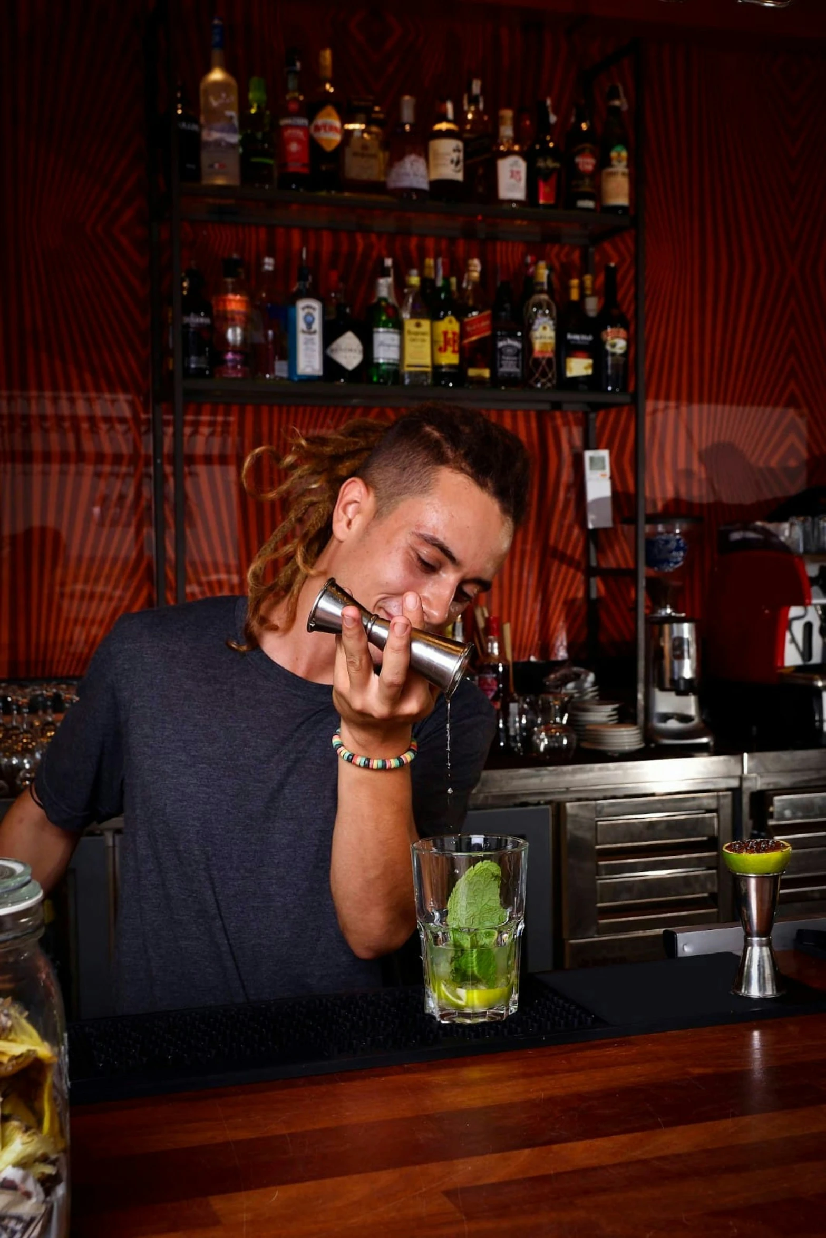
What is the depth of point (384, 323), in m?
3.361
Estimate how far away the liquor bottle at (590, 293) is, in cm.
359.8
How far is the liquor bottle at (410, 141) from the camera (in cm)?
335.9
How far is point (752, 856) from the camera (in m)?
1.294
